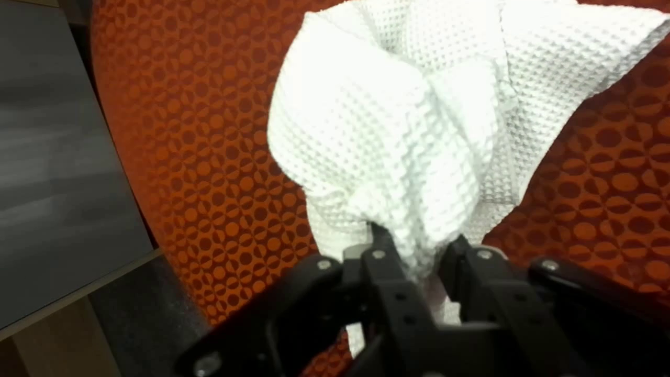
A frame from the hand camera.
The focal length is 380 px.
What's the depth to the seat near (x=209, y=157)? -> 34.0 cm
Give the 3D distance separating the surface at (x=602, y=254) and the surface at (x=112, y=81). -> 42.3 cm
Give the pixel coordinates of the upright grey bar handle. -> Not in frame
